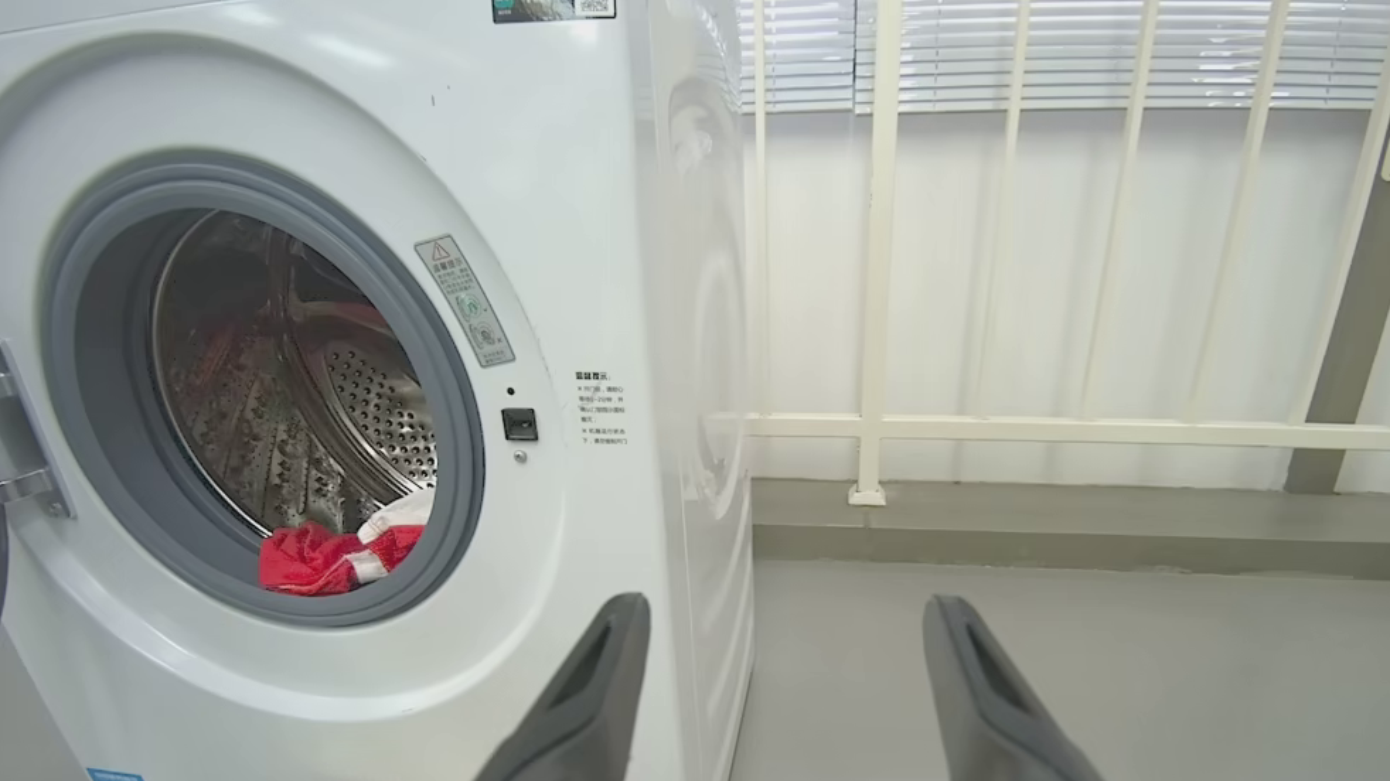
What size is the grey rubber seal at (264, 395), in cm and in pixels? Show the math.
Real size ≈ 33.7 cm
Endpoints: (73, 205), (445, 576)
Size in pixels = √((445 − 73)² + (576 − 205)²) = 525 px
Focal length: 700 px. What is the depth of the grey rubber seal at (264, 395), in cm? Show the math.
Depth = focal length × real size ÷ size in pixels = 700 × 33.7 ÷ 525 = 44.9 cm
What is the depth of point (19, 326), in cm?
47.0
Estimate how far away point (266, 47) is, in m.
0.368
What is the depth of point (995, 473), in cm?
143.2
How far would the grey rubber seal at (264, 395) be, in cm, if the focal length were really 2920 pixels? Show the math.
Depth = focal length × real size ÷ size in pixels = 2920 × 33.7 ÷ 525 = 187.4 cm
